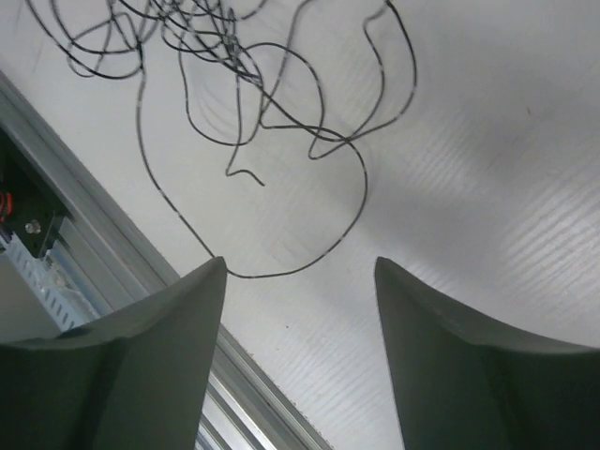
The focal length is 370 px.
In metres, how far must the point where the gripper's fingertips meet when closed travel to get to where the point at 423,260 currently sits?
0.08

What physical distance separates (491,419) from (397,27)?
0.18 metres

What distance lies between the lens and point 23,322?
0.40 metres

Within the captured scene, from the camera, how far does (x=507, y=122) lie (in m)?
0.17

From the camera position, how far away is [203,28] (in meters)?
0.24

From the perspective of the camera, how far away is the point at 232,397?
274mm

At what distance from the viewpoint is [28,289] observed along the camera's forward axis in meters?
0.38

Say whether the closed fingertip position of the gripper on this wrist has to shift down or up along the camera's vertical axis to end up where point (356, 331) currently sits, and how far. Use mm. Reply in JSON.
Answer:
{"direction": "down", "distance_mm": 49}

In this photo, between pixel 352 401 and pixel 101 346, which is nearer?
pixel 101 346

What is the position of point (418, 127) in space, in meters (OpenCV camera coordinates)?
(0.060, -0.050, 0.191)

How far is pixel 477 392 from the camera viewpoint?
0.06m

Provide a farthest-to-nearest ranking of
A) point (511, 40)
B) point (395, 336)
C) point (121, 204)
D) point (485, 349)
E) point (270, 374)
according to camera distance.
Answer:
point (121, 204)
point (270, 374)
point (511, 40)
point (395, 336)
point (485, 349)

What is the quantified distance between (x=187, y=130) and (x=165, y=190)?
0.05 m

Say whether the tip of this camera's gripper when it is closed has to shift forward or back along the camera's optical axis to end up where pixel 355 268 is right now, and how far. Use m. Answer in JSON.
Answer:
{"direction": "forward", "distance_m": 0.068}

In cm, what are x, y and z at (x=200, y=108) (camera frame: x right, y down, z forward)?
(-7.1, -7.8, 24.8)

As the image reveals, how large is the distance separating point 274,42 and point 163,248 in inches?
6.69

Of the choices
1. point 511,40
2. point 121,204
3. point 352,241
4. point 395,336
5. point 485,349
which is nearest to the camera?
point 485,349

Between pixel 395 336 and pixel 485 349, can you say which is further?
pixel 395 336

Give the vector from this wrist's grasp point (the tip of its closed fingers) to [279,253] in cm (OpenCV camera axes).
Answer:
(-1.5, 0.2, 8.8)

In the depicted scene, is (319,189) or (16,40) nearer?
(319,189)

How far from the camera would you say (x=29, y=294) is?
1.260 ft

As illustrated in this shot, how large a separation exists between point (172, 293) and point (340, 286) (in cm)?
13.6

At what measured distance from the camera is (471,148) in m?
0.18

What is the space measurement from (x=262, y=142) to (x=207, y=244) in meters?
0.09

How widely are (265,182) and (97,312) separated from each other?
0.22m

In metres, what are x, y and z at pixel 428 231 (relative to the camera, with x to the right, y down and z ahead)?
(0.067, 0.004, 0.197)

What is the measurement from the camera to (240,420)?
0.27 metres
